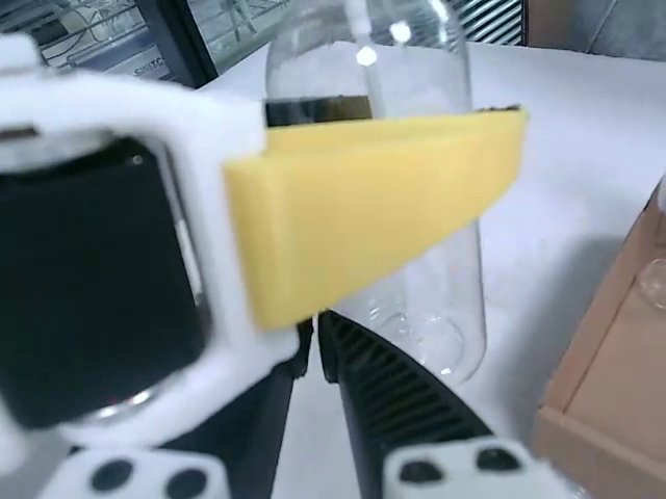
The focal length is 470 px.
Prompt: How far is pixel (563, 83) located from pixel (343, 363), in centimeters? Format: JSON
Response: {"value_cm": 41.3}

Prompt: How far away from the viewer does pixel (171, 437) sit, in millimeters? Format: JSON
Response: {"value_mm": 85}

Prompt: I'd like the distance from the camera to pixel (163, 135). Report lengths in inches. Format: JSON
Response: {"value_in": 2.8}

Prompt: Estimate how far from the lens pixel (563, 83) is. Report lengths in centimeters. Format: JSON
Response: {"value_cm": 42.5}

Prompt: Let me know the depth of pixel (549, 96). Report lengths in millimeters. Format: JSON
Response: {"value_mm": 416}

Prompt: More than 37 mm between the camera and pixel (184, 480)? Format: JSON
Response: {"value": true}

